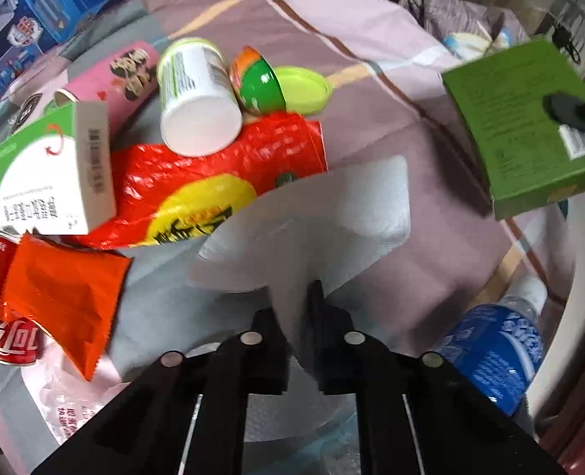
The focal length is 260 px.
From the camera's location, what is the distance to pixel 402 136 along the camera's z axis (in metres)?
0.168

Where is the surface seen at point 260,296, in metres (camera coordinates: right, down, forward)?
(-0.018, 0.032, 0.135)

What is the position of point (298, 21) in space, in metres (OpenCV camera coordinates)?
(0.005, -0.249, 0.216)

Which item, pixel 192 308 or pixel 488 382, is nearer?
pixel 488 382

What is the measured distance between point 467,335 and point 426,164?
0.122 m

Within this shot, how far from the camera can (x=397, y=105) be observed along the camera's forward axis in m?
0.178

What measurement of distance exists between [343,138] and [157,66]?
166 millimetres

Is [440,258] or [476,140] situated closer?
[476,140]

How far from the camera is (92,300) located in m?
0.115

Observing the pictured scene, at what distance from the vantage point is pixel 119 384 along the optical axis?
0.112m

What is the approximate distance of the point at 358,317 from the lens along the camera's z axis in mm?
133

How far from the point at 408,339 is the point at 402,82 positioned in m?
0.214

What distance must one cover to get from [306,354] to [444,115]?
0.216 meters

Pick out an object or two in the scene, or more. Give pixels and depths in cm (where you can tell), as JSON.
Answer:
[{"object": "white paper napkin", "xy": [328, 214], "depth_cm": 12.6}, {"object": "green capsule", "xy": [261, 82], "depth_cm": 13.3}, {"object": "white-green box", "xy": [54, 181]}, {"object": "red snack bag", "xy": [224, 189], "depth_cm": 14.7}, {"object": "blue-labelled bottle", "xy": [498, 355], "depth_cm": 7.1}, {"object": "white bottle", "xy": [195, 98], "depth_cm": 11.4}]

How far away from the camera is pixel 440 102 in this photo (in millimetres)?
182

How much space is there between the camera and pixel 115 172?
136mm

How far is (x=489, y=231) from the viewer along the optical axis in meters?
0.149

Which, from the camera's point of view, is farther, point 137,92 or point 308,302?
point 137,92
